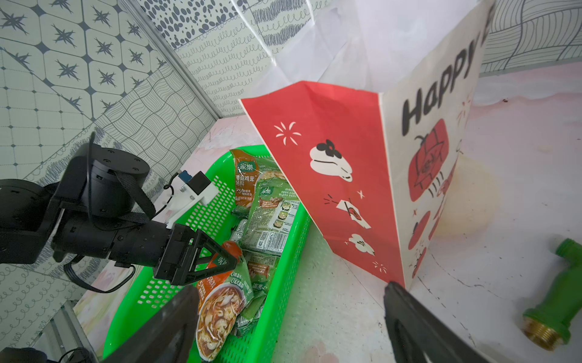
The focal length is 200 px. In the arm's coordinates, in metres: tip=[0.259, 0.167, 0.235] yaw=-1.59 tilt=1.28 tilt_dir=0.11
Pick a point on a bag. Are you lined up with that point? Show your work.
Bag: pixel (364, 149)
Where the gripper would land if it went straight down: (365, 356)
Error right in the picture: about 0.052 m
Error up in the picture: about 0.062 m
Picture right, in the arm's axes = (cos(yaw), sin(yaw)) = (cos(-1.59), sin(-1.59)) = (-0.019, -1.000)
Picture up, in the arm's axes = (-sin(yaw), cos(yaw)) = (1.000, -0.019)
Move = error right * picture right + error up * picture up = 0.052 * (-0.019, -1.000) + 0.062 * (1.000, -0.019) = (0.061, -0.053) m
Goal = tip + move = (0.259, 0.167) + (0.061, -0.053) = (0.320, 0.114) m
Length of the move = sqrt(0.061^2 + (-0.053)^2) = 0.081 m
Lined up (within 0.02 m)? 0.081 >= 0.02, so no
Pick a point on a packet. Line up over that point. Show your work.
Packet: pixel (225, 290)
Where the gripper would land if it went straight down: (365, 356)
Error right in the picture: about -0.184 m
Error up in the picture: about 0.074 m
Picture right, in the arm's axes = (cos(yaw), sin(yaw)) = (cos(-1.59), sin(-1.59)) = (-0.019, -1.000)
Picture up, in the arm's axes = (-sin(yaw), cos(yaw)) = (1.000, -0.019)
Move = error right * picture right + error up * picture up = -0.184 * (-0.019, -1.000) + 0.074 * (1.000, -0.019) = (0.077, 0.183) m
Goal = tip + move = (0.259, 0.167) + (0.077, 0.183) = (0.336, 0.350) m
Length of the move = sqrt(0.077^2 + 0.183^2) = 0.199 m
Already lined up (within 0.02 m)? 0.199 >= 0.02, so no
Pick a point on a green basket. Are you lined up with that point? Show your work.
Green basket: pixel (150, 292)
Where the gripper would land if it went straight down: (365, 356)
Error right in the picture: about -0.322 m
Error up in the picture: about 0.080 m
Picture right, in the arm's axes = (cos(yaw), sin(yaw)) = (cos(-1.59), sin(-1.59)) = (-0.019, -1.000)
Picture up, in the arm's axes = (-sin(yaw), cos(yaw)) = (1.000, -0.019)
Move = error right * picture right + error up * picture up = -0.322 * (-0.019, -1.000) + 0.080 * (1.000, -0.019) = (0.086, 0.320) m
Goal = tip + move = (0.259, 0.167) + (0.086, 0.320) = (0.345, 0.487) m
Length of the move = sqrt(0.086^2 + 0.320^2) = 0.331 m
Lined up (within 0.02 m)? 0.331 >= 0.02, so no
